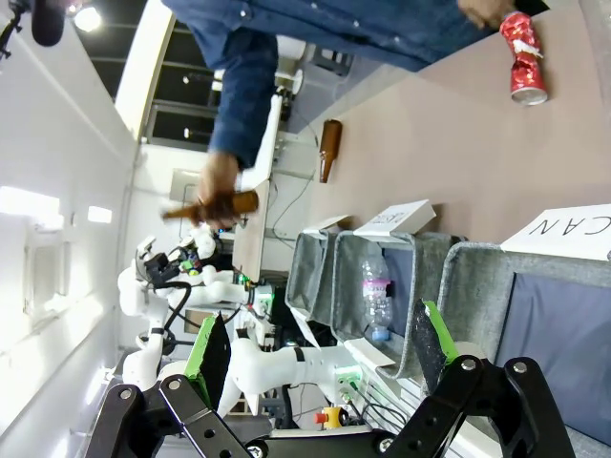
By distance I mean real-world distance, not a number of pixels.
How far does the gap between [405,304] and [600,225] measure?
41.9 cm

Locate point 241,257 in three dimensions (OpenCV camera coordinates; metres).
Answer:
(-0.477, 0.157, 2.542)

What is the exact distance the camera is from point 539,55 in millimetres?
344

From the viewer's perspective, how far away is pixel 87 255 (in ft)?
11.617

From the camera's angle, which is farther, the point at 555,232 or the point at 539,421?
the point at 555,232

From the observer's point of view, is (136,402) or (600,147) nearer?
(136,402)

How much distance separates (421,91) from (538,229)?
1.438ft

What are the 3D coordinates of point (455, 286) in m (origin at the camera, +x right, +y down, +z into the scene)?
(0.185, 0.063, 0.401)

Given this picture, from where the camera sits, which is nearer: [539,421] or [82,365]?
[539,421]

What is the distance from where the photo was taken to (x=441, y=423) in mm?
75

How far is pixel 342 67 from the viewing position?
10.964 ft

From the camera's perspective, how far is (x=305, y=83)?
4773 mm

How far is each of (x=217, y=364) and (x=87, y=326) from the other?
4446 mm

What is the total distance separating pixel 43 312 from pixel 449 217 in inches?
126.42

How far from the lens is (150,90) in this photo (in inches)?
199.92

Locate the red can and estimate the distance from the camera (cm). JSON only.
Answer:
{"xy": [520, 58], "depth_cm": 34.6}

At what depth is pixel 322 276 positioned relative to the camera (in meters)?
0.783

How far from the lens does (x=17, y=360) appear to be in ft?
6.038
